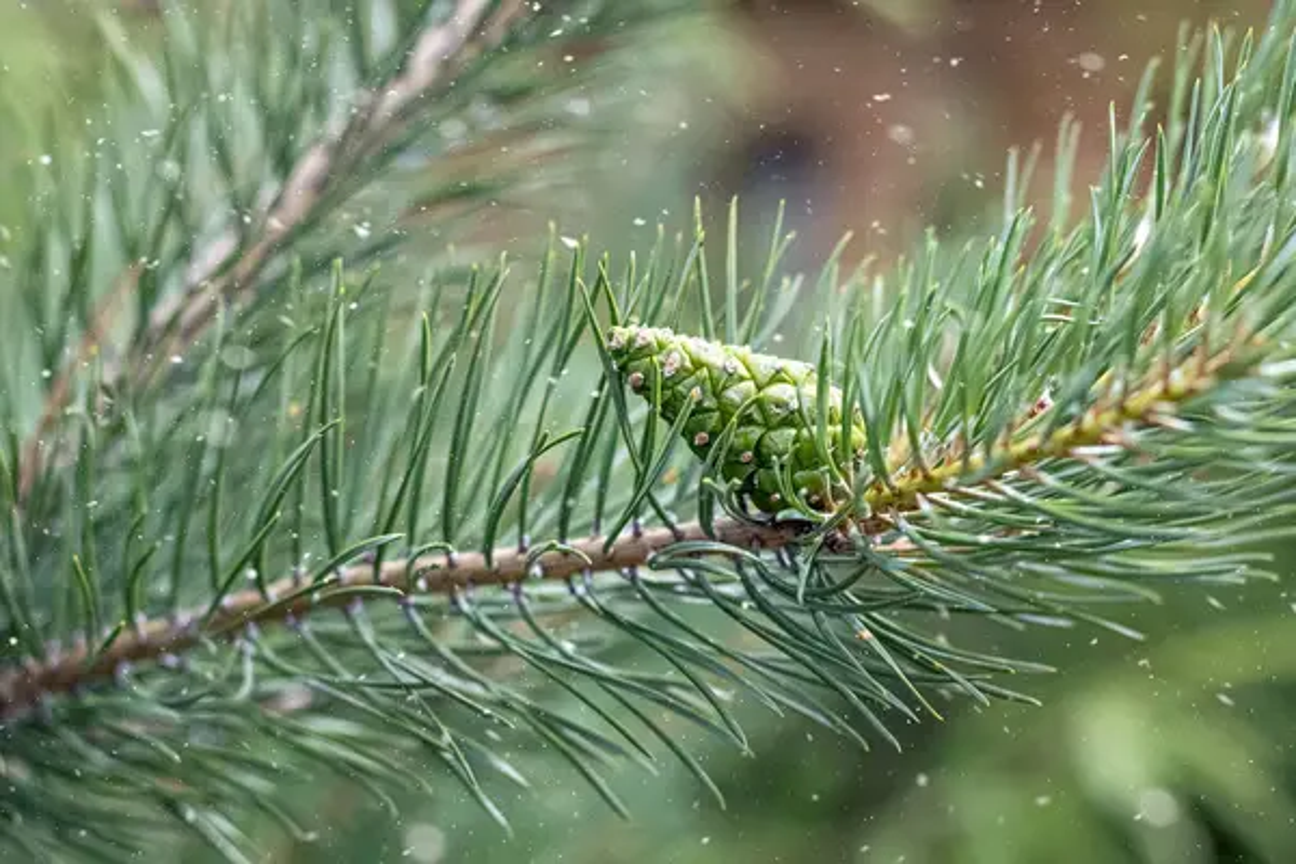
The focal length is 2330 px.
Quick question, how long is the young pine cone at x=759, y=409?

Roughly 1.5 inches

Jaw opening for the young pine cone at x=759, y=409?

Roughly 0.7 inches

